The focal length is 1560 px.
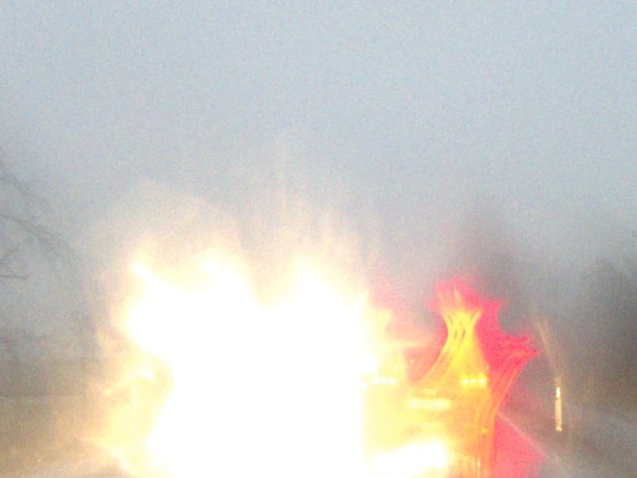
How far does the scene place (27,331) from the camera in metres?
46.2

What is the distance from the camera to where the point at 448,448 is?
61.2ft

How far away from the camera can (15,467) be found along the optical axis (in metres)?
23.7

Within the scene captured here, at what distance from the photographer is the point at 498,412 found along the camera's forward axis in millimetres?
18709

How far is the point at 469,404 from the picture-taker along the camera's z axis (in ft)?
61.3

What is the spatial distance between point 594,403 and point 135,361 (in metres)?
9.21

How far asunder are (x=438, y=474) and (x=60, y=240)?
26532 mm

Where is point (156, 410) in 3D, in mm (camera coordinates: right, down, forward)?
(-3233, 3283, 31535)

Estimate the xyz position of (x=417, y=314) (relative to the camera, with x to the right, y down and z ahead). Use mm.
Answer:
(1193, 867, 18780)

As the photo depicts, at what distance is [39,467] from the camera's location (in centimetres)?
2392

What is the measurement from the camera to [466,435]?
61.3ft

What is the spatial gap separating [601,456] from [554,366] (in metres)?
6.35

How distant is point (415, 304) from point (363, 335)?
73 cm

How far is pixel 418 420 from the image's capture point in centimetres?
1866

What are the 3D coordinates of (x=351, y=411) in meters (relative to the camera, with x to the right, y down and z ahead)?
(0.40, 1.98, 18.75)

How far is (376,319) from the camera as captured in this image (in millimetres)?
18802
